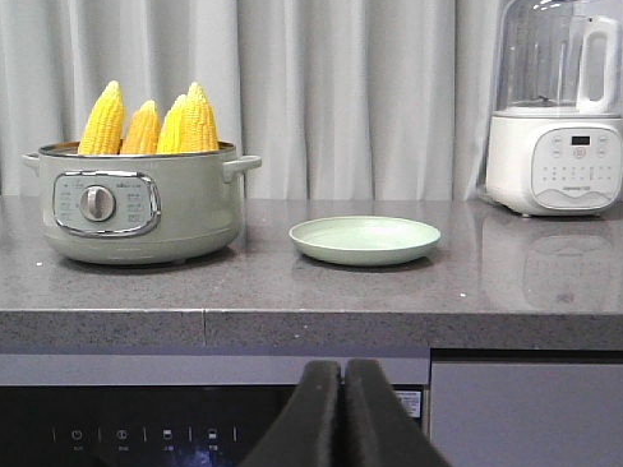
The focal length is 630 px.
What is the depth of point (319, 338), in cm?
64.2
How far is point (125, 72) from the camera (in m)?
1.23
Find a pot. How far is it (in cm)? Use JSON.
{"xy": [112, 208], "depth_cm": 73.1}
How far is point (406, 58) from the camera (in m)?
1.22
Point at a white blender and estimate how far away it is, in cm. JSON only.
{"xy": [555, 134], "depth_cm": 101.9}
